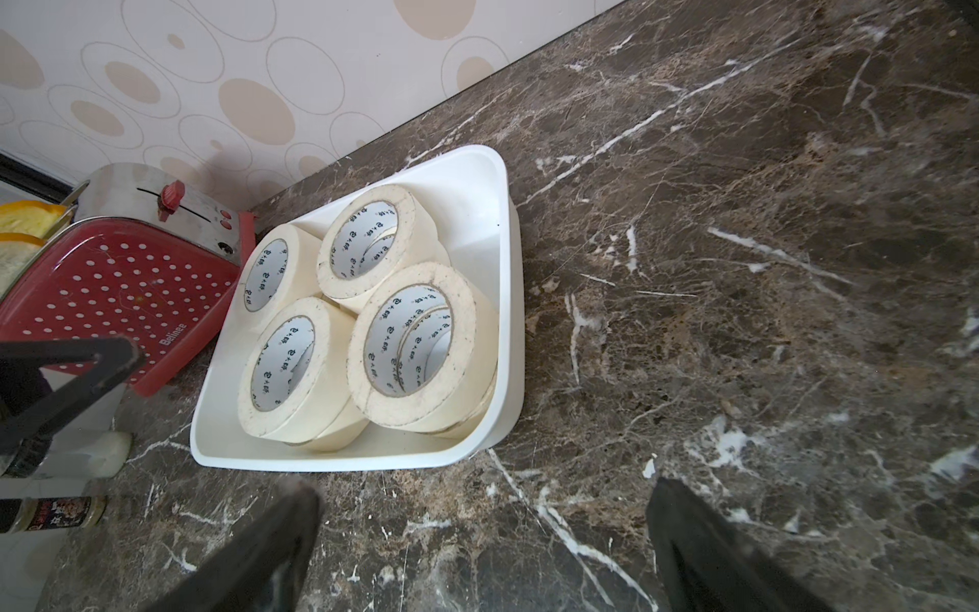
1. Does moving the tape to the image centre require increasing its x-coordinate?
yes
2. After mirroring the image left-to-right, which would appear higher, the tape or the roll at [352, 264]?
the roll
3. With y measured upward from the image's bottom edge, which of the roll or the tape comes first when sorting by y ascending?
the tape
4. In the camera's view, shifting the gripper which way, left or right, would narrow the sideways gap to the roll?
left
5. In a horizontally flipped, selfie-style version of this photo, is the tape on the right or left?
right
